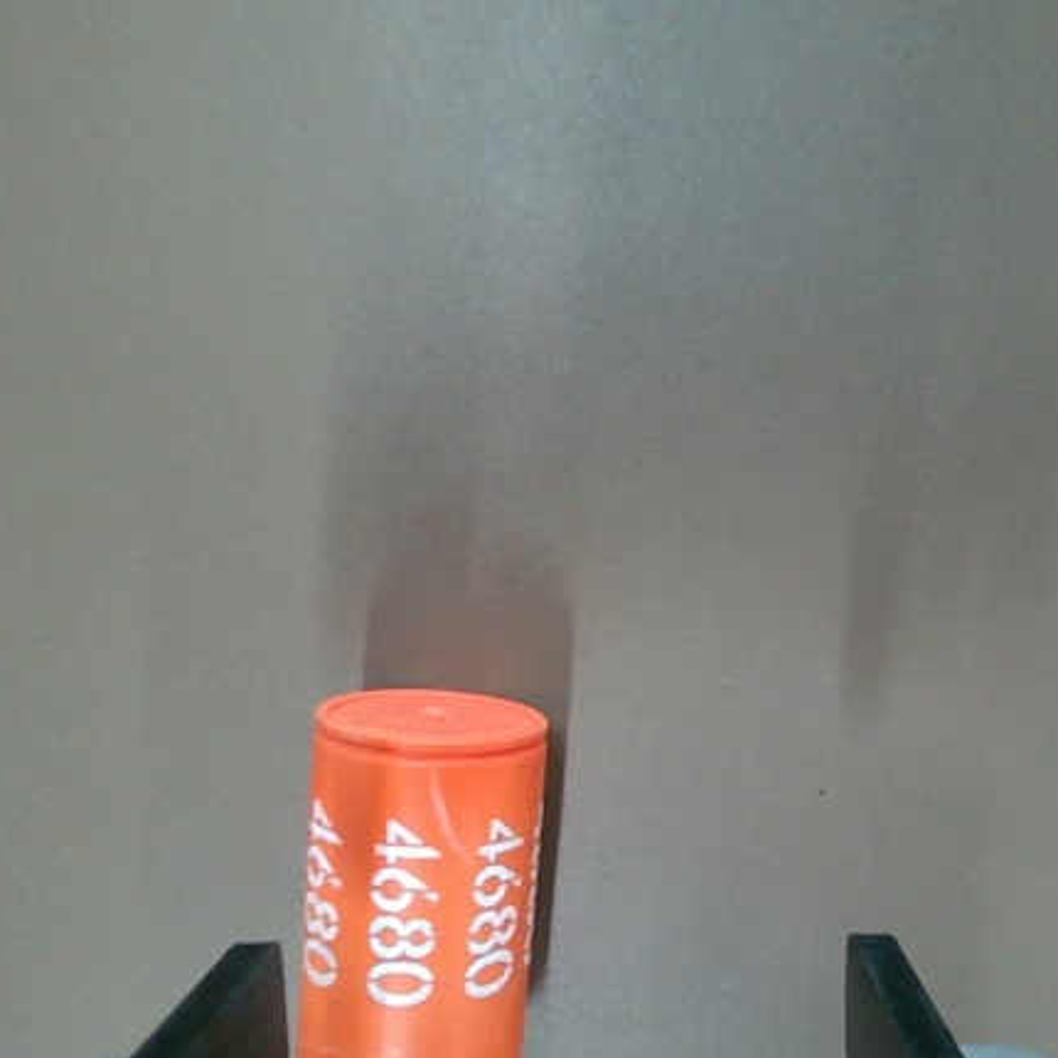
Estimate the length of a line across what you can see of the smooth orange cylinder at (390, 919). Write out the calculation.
Real size ≈ 4.2 cm
Edges: (304, 913), (532, 929)
Size in pixels = √((532 − 304)² + (929 − 913)²) = 229 px
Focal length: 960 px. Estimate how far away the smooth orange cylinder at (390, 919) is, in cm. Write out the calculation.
Depth = focal length × real size ÷ size in pixels = 960 × 4.2 ÷ 229 = 17.6 cm
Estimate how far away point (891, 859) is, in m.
0.213
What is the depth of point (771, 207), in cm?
20.0
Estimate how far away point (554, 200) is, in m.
0.200
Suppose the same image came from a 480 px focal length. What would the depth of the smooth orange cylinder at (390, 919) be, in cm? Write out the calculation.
Depth = focal length × real size ÷ size in pixels = 480 × 4.2 ÷ 229 = 8.8 cm
